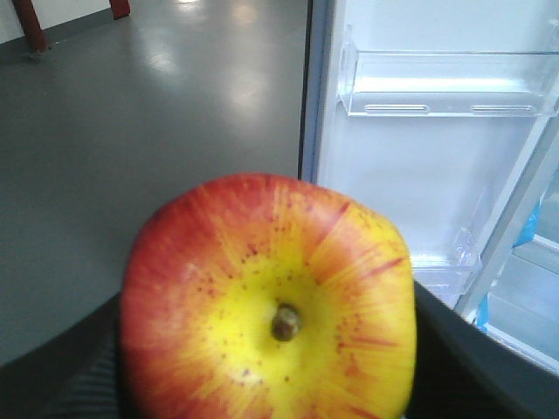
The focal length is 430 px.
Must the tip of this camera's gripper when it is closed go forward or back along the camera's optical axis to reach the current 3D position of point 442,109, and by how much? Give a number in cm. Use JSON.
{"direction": "forward", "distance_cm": 43.4}

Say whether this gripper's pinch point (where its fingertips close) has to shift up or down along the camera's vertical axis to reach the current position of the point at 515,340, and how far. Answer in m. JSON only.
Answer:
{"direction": "down", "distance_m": 0.331}

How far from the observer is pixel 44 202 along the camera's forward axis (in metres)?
2.009

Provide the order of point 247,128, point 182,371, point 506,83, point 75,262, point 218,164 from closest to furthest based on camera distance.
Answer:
point 182,371 < point 506,83 < point 75,262 < point 218,164 < point 247,128

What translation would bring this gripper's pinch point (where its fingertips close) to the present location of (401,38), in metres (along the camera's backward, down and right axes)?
(-0.449, -0.237, 0.161)

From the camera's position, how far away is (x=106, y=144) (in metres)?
2.354

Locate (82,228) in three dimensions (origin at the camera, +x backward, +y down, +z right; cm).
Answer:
(-189.2, 13.9, -85.4)

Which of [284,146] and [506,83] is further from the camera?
[284,146]

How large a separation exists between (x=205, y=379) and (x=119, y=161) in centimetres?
232.6

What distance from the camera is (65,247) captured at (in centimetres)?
180.7

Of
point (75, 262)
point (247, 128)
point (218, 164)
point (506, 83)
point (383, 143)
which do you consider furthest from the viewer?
point (247, 128)

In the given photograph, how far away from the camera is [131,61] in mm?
3110

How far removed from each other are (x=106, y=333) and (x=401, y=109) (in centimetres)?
52.9

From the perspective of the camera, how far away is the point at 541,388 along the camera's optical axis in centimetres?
6.7

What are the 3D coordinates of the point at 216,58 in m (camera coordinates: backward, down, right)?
(-3.154, -1.005, -0.456)

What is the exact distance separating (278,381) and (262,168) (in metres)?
2.075

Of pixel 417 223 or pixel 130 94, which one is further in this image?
pixel 130 94

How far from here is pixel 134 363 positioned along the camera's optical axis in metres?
0.085

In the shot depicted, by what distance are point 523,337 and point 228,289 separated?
4.510ft

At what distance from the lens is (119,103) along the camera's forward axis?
267.2cm

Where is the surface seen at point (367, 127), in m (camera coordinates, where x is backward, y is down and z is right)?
(-0.652, -0.105, 0.134)

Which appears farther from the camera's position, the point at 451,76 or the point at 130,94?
the point at 130,94

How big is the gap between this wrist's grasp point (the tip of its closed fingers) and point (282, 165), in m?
2.120

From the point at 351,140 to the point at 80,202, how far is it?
1.696 metres

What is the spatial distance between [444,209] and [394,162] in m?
0.156

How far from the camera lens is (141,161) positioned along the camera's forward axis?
2243mm

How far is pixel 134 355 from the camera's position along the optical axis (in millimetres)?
85
